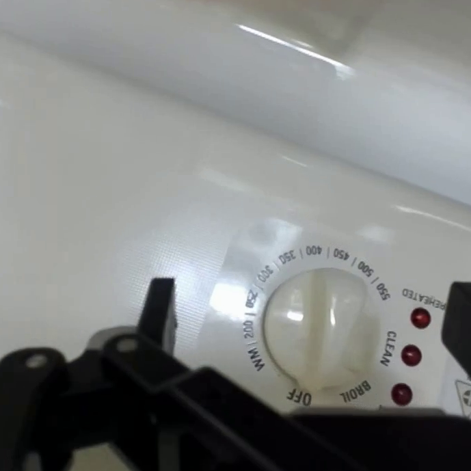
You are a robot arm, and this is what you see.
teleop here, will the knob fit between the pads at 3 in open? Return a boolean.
true
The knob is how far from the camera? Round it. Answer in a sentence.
The camera's distance to the knob comes out to 8 in.
